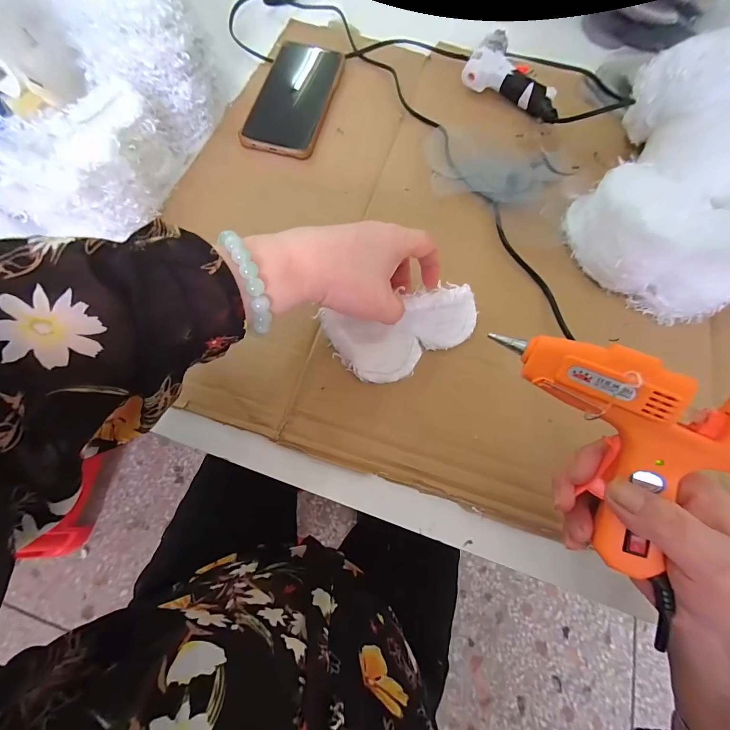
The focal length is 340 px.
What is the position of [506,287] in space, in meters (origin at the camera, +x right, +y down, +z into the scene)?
(0.135, -0.074, 0.327)

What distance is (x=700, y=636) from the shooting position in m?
0.182

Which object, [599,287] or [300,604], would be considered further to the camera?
[599,287]

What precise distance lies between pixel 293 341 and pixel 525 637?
3.524 feet

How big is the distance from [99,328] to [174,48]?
0.340 m

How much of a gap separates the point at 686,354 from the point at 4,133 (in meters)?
0.611

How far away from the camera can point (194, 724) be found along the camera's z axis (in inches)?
5.66

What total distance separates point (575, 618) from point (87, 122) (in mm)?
1356

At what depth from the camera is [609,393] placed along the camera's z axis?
176mm

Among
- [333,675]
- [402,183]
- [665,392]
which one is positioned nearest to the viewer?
[665,392]

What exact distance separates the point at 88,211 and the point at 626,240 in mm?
463

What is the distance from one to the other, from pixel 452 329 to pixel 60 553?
1.193m

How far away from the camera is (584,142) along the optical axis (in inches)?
16.04

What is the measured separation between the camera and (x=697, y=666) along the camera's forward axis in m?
0.193

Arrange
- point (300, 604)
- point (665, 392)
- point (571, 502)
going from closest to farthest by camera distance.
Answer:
point (665, 392) < point (571, 502) < point (300, 604)

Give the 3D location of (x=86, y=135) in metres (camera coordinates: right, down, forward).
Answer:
(-0.249, -0.206, 0.306)

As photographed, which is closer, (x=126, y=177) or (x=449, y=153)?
(x=126, y=177)

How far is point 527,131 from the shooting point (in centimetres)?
40.5

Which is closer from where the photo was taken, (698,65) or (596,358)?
(596,358)

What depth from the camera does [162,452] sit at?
40.01 inches

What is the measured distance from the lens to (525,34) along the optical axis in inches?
20.68

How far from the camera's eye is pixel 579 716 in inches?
33.66

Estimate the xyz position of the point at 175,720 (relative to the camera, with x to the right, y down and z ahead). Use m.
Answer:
(-0.080, 0.150, 0.144)
